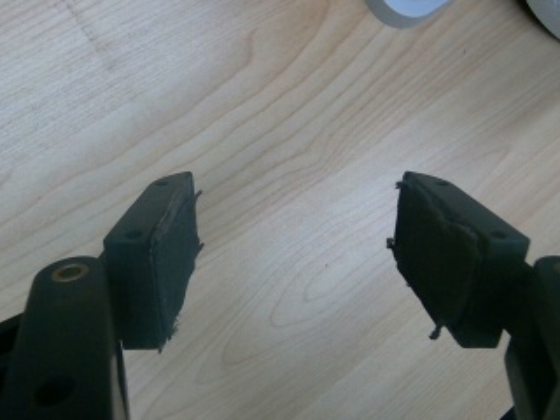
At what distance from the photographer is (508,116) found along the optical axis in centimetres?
23.2

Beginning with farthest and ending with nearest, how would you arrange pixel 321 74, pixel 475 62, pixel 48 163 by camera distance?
pixel 475 62 → pixel 321 74 → pixel 48 163

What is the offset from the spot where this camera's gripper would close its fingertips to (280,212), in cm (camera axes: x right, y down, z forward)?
(-0.2, 0.6, 8.8)

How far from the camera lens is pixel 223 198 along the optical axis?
18.9 centimetres

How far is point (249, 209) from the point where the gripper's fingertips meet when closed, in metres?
0.087

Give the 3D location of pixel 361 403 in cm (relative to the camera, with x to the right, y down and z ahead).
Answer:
(4.4, 10.4, 20.4)

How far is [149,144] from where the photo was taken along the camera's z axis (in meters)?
0.182

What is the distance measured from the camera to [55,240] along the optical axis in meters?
0.171

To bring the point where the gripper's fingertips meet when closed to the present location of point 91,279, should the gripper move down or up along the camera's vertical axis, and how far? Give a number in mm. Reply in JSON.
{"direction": "down", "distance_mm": 18}

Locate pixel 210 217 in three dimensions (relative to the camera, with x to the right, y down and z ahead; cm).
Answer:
(-3.4, 0.4, 18.8)

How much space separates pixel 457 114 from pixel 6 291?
0.251 meters

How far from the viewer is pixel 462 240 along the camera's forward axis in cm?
8.0

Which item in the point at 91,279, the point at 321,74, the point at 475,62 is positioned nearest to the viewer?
the point at 91,279

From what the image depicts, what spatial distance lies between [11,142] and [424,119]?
0.211 meters

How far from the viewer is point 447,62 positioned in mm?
223

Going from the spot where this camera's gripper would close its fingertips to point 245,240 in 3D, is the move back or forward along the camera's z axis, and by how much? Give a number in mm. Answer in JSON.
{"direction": "forward", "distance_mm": 84}

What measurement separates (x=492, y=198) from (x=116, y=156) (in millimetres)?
210

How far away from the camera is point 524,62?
9.27 inches

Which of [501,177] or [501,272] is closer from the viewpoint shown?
[501,272]

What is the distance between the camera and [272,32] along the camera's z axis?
198 millimetres

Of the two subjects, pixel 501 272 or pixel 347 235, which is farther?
pixel 347 235

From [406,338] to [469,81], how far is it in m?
0.154

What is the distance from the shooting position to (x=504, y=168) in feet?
0.755

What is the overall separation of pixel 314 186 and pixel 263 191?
27 millimetres

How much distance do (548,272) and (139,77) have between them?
0.178 m

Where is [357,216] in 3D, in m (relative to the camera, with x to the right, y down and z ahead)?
(0.042, 0.003, 0.206)

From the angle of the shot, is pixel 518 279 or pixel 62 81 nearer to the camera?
pixel 518 279
